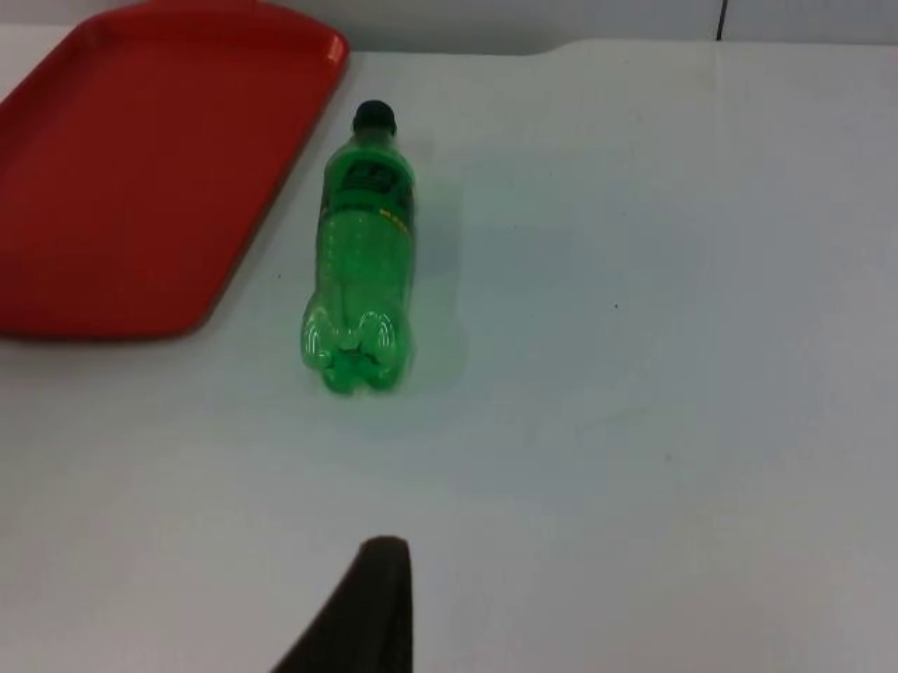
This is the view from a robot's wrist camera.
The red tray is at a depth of 26.3 inches.
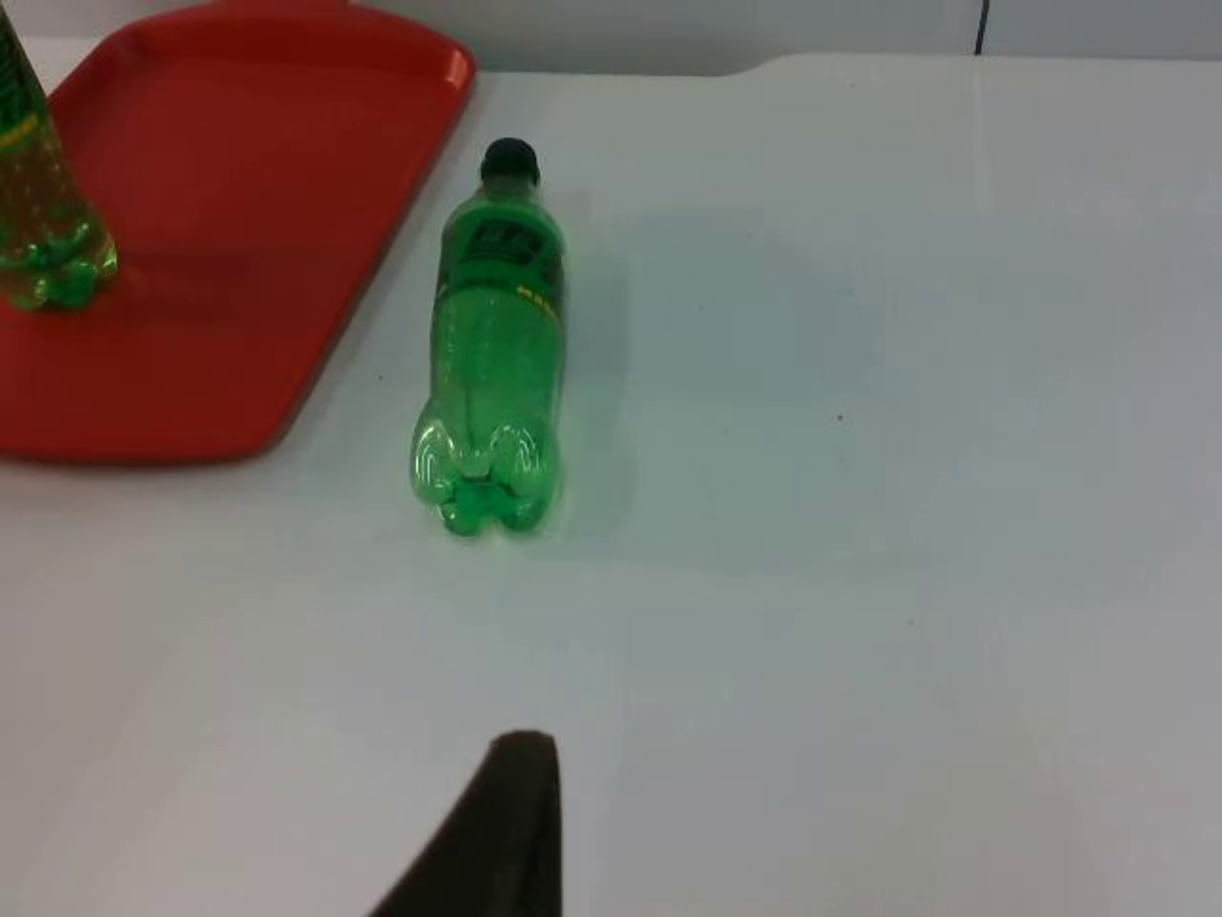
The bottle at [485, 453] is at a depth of 18.1 inches.
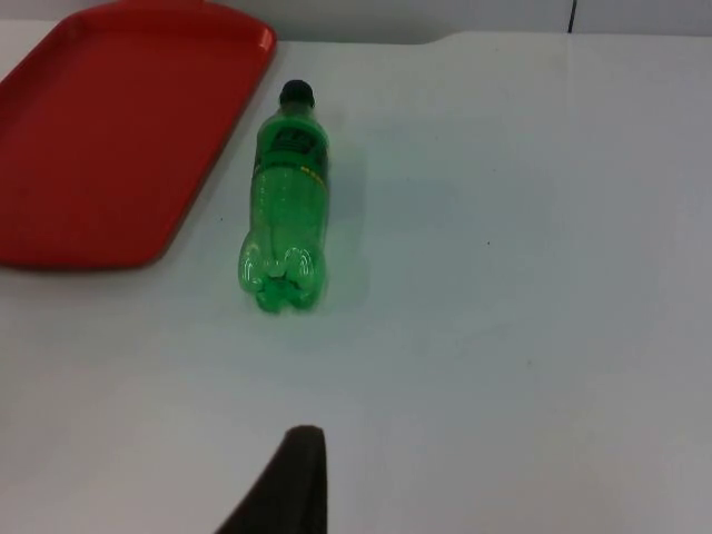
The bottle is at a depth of 18.1 inches.
